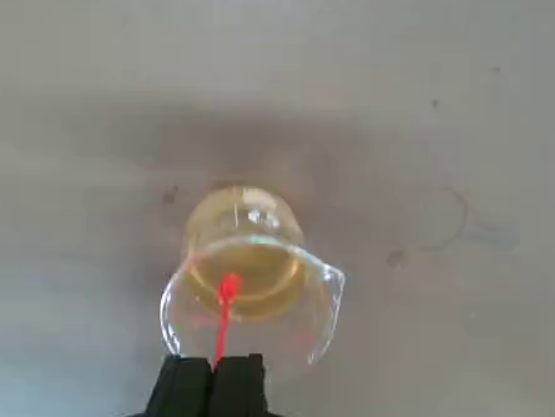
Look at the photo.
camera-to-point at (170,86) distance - 0.267 m.
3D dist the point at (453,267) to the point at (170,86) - 0.210 m.
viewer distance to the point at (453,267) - 0.320 m.
